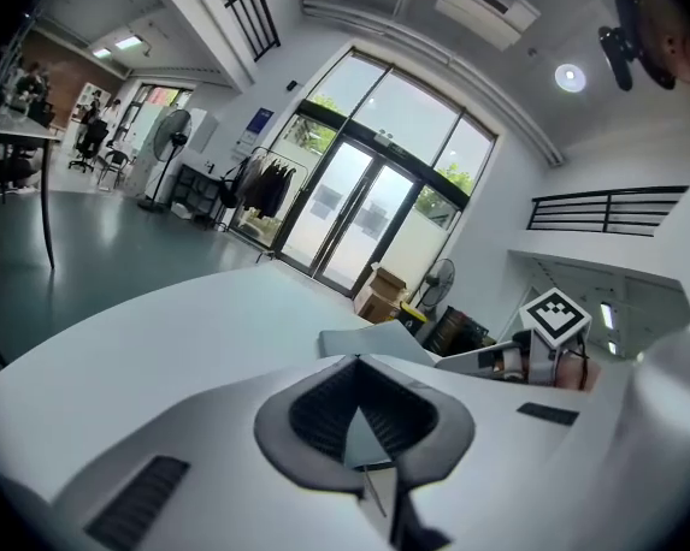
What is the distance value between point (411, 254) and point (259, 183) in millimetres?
2648

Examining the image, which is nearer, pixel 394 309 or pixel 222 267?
pixel 222 267

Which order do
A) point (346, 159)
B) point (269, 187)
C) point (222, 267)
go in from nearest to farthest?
1. point (222, 267)
2. point (269, 187)
3. point (346, 159)

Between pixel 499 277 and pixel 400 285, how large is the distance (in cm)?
209.4

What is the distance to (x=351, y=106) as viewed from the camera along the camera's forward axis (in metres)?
2.478

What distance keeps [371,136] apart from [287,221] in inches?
79.97

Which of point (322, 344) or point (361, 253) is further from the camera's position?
point (361, 253)

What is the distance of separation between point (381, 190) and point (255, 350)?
10.190 feet

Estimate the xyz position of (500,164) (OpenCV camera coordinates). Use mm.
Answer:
(2874, -2065, 2379)

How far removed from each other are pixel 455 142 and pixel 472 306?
10.248ft

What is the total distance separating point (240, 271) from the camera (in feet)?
1.243

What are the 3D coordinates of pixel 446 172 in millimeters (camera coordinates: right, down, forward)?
(1811, -1858, 2727)

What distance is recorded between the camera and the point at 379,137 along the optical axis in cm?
254.1

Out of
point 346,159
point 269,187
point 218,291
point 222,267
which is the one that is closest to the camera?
point 218,291

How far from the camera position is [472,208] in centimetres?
257.6

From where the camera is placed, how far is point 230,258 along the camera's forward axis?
212.1 cm

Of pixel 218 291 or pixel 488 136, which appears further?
pixel 488 136

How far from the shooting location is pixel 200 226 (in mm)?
2365

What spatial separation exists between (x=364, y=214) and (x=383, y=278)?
1125 millimetres

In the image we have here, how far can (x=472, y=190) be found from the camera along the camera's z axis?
2763 mm

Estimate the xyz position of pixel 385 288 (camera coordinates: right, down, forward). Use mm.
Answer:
(604, 190, 2649)

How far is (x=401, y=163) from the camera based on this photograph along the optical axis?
8.734 feet

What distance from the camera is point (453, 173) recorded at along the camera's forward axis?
2.732 metres
